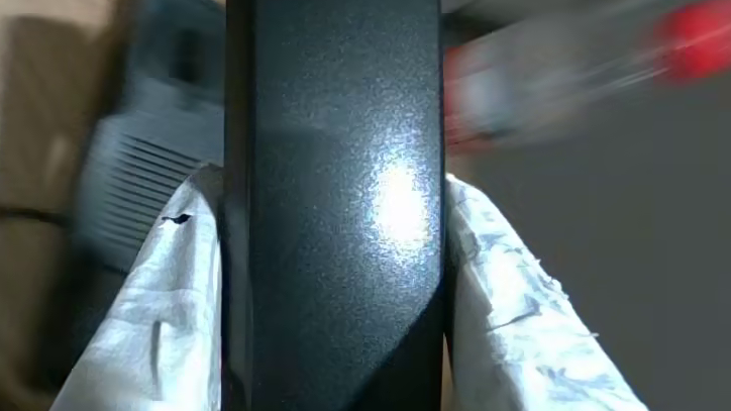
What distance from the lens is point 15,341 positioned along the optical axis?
0.980 ft

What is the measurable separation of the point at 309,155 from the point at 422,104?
0.019 meters

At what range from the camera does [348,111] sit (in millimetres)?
97

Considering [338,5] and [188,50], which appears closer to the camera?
[338,5]

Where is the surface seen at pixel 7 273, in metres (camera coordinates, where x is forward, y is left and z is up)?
(0.298, 0.173, -0.033)

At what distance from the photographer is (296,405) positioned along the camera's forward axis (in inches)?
3.59

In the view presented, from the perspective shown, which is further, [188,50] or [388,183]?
[188,50]

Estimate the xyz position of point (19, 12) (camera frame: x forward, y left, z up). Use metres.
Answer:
(0.318, 0.176, 0.099)

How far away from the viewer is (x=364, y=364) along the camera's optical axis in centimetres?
9.4

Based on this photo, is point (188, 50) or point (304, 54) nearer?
point (304, 54)

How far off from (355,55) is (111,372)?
0.056 metres

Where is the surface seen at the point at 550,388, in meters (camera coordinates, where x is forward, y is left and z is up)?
(0.075, -0.020, -0.020)

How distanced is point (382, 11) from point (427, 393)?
2.20 inches

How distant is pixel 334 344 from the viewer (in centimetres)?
9.3

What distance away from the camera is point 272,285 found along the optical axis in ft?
0.301

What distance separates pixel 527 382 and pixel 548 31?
0.935 ft

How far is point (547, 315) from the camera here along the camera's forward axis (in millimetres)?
85

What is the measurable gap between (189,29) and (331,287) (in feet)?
0.820

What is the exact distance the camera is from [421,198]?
0.098m

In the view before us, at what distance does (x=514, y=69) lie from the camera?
0.344 meters
